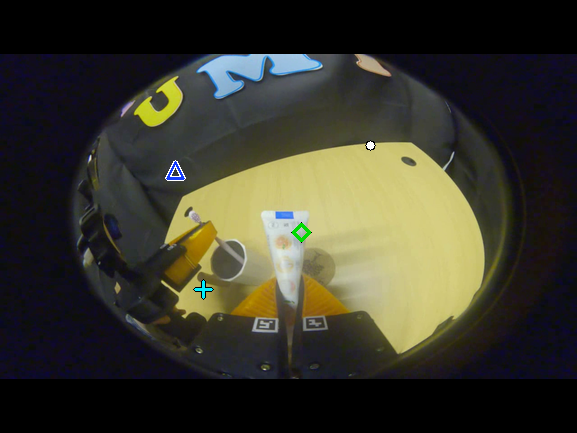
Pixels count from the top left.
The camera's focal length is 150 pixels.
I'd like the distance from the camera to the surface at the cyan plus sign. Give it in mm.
295 millimetres

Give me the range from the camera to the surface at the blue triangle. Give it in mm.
530 millimetres

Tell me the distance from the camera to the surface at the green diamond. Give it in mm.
115 millimetres

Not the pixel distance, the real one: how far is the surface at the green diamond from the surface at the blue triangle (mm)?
787 millimetres

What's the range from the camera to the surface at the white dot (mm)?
431 millimetres

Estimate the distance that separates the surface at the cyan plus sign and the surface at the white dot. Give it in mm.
785 millimetres

